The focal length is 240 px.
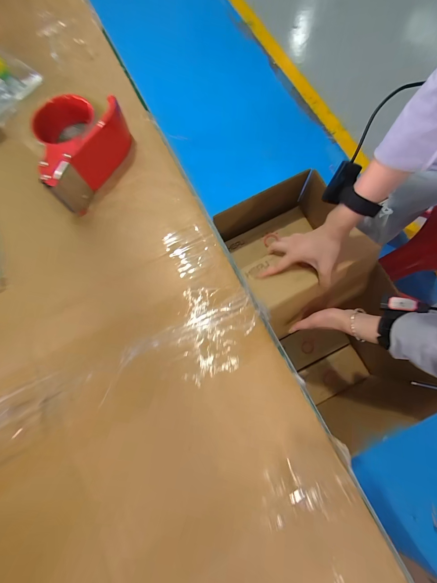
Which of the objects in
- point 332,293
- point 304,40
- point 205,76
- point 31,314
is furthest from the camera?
point 304,40

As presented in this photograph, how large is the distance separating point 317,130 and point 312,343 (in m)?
1.08

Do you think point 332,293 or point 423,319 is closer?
point 423,319

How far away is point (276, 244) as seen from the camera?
0.50m

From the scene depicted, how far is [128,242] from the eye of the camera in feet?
1.05

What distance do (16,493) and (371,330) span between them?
1.716ft

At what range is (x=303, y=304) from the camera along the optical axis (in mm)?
528

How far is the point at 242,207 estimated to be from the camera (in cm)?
60.8

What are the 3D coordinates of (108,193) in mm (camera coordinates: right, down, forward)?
(-150, -134, 334)

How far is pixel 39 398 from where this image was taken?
27.3 centimetres

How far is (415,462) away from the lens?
37.68 inches

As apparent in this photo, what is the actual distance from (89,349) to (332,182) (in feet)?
1.47

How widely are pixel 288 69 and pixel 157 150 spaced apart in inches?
56.49

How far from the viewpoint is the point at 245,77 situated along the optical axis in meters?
1.35

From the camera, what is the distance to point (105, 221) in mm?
325

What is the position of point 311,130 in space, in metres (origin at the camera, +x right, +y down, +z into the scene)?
(0.474, -0.822, 1.252)

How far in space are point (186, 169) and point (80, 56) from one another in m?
1.05

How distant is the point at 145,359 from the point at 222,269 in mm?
140

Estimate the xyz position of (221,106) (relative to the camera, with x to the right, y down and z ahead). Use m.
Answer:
(0.019, -1.052, 1.394)

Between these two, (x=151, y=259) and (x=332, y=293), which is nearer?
(x=151, y=259)

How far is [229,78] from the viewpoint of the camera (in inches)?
54.19

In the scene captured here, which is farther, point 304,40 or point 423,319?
point 304,40

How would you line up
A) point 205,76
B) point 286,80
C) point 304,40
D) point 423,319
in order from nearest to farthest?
point 423,319, point 286,80, point 205,76, point 304,40
